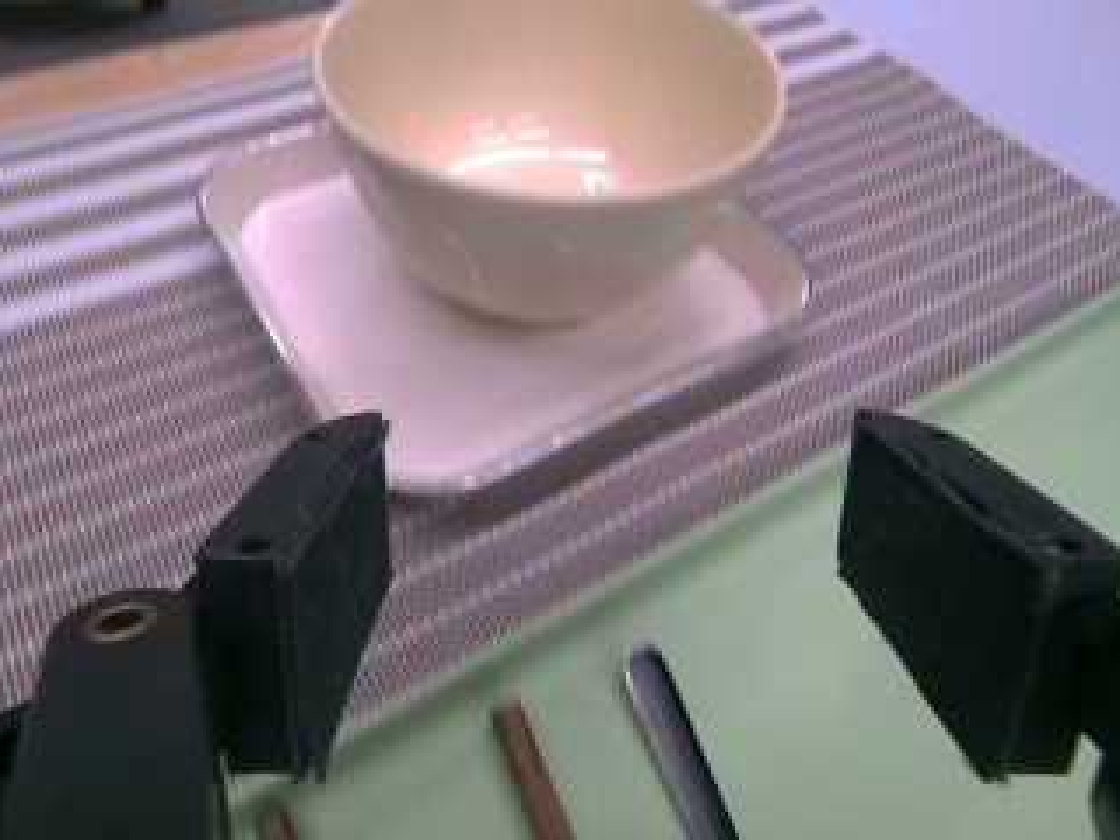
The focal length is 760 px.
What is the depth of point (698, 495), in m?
0.197
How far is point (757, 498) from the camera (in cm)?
18.2
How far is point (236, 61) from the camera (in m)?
0.347
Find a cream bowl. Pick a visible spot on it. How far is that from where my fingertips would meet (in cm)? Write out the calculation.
Where the fingertips would meet: pixel (602, 469), depth ≈ 11.4 cm
Cream bowl: pixel (554, 127), depth ≈ 25.1 cm
Ahead = object depth - fingertip depth = 25.1 - 11.4 = 13.7 cm
Right of the fingertips ≈ -0.4 cm
Down from the fingertips ≈ -10.4 cm
Distance = √(ahead² + right² + down²) = √(13.7² + (-0.4)² + (-10.4)²) = 17.2 cm
